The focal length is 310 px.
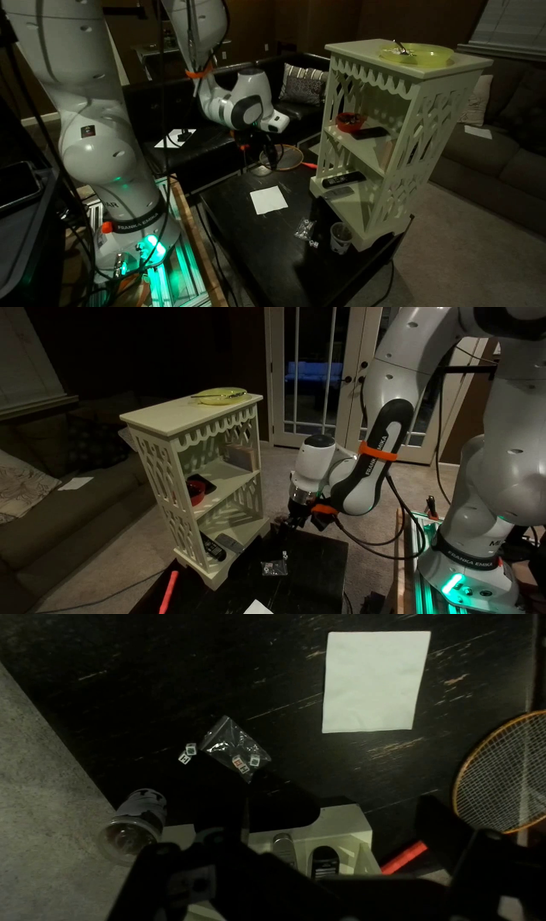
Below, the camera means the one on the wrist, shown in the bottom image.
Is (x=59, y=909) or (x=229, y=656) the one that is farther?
(x=59, y=909)

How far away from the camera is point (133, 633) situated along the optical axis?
0.477 metres

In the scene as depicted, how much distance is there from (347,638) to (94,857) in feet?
4.288

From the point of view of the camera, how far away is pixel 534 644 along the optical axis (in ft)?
1.651

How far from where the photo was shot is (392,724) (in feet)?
1.825

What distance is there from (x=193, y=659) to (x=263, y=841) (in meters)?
0.334

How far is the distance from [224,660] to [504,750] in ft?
1.756

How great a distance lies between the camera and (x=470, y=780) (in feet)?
2.019

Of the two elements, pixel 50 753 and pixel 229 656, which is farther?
pixel 50 753

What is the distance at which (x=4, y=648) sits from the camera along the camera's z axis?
481mm

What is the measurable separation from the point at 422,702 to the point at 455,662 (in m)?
0.076

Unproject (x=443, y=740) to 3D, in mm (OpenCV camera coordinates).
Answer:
(311, -53, 578)

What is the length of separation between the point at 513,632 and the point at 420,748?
0.733ft

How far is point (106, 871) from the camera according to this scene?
1.336 meters

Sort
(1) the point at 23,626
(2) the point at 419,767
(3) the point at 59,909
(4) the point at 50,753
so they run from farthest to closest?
(3) the point at 59,909 > (4) the point at 50,753 > (2) the point at 419,767 > (1) the point at 23,626

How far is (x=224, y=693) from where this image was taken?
0.523 meters

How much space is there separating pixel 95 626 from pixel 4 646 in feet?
0.476

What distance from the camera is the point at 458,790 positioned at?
24.62 inches

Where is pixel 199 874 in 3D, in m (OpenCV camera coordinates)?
(-0.027, 0.038, 0.113)

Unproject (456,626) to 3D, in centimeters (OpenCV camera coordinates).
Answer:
(28.0, -22.2, 48.4)

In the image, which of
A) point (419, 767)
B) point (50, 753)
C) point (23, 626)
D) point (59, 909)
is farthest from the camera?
point (59, 909)

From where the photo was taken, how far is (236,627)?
0.477m

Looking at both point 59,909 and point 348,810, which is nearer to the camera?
point 348,810
